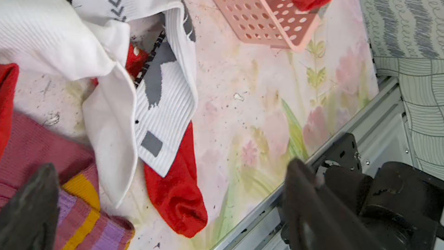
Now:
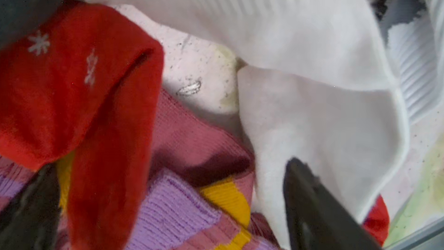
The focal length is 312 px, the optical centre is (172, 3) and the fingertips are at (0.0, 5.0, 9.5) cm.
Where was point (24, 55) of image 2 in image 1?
out of view
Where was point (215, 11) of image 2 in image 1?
[42, 48]
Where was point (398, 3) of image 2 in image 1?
[164, 50]
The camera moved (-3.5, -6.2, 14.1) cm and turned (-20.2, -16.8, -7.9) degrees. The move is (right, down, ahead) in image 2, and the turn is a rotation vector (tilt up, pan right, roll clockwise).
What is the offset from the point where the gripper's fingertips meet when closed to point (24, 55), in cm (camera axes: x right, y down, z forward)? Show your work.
In image 1: out of view, so can't triangulate
Estimated depth ≈ 12.4 cm
Right of the camera ≈ -5.9 cm
Down from the camera ≈ 1.9 cm
Offset = (right, down, depth) − fingertips = (-5.9, 1.9, 12.4) − (0.0, 5.0, 9.5) = (-5.9, -3.1, 2.9) cm
Between the fingers? no
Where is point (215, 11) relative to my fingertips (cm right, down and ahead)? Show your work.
In image 1: (42, 48)
Lens distortion: small, but non-square pixels can throw off triangulation
Estimated depth ≈ 8.7 cm
Right of the camera = (x − centre x) × depth / focal length = (215 − 172) × 8.7 / 312 = 1.2 cm
Down from the camera = (y − centre y) × depth / focal length = (11 − 3) × 8.7 / 312 = 0.2 cm
Offset = (right, down, depth) − fingertips = (1.2, 0.2, 8.7) − (0.0, 5.0, 9.5) = (1.2, -4.8, -0.8) cm
Between the fingers? no
